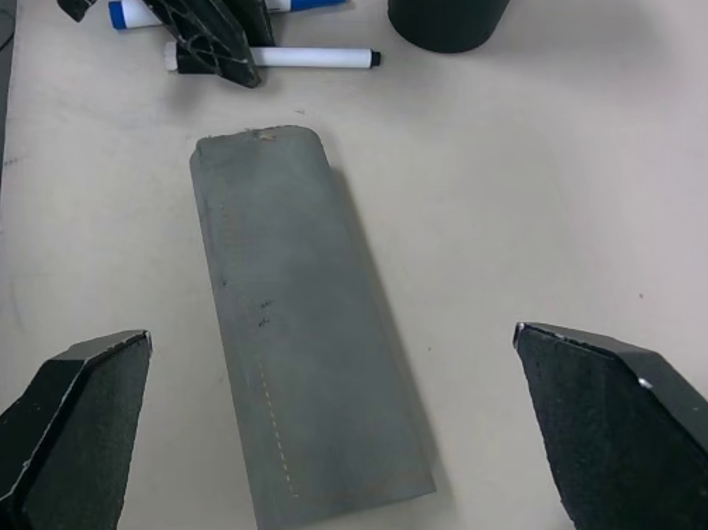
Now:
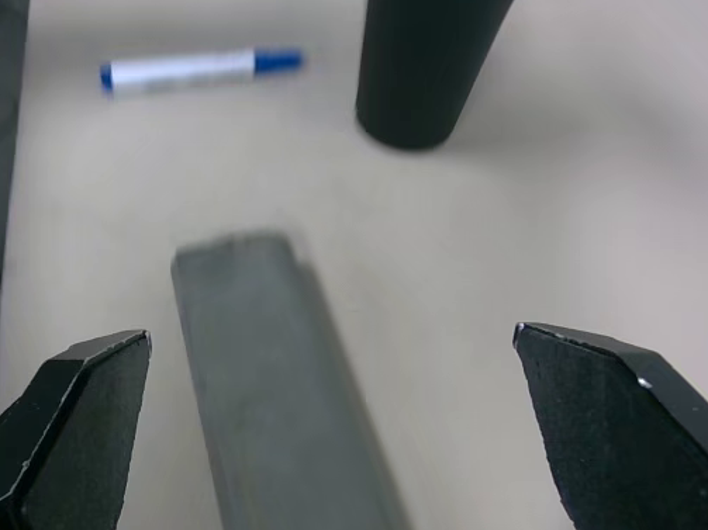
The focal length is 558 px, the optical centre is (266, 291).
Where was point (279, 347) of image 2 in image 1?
[306, 249]
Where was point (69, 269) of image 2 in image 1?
[79, 165]
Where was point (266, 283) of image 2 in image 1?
[292, 182]
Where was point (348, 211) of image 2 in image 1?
[379, 113]
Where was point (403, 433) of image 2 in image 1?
[434, 343]
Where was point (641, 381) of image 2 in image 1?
on the gripper
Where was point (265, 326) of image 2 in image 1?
[291, 227]
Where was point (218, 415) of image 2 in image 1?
[240, 317]
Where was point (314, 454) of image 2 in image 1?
[342, 359]
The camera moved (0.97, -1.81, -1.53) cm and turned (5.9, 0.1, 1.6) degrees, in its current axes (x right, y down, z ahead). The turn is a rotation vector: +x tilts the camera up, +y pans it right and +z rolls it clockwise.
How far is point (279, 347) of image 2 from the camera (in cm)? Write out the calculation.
Match in image 1: (306, 249)
Lens distortion: small
Corrected for the turn = (306, 249) rotated by (-5.9, -0.1, -1.6) degrees = (305, 305)
Shift in y = 305 - 347 = -42 px
Pixels from centre = 305 - 291 = 14 px
Depth = (focal length * move down - pixels from centre * move ahead) / shift = (558 * (-1.81) - 14 * (-1.53)) / (-42) = (-1009.98 - (-21.42)) / (-42) = -988.56 / (-42) = 23.5 cm
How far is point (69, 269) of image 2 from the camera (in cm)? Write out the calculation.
Match in image 1: (79, 165)
Lens distortion: small
Corrected for the turn = (79, 165) rotated by (-5.9, -0.1, -1.6) degrees = (79, 229)
Shift in y = 229 - 269 = -40 px
Pixels from centre = 229 - 291 = -62 px
Depth = (focal length * move down - pixels from centre * move ahead) / shift = (558 * (-1.81) - (-62) * (-1.53)) / (-40) = (-1009.98 - 94.86) / (-40) = -1104.84 / (-40) = 27.6 cm
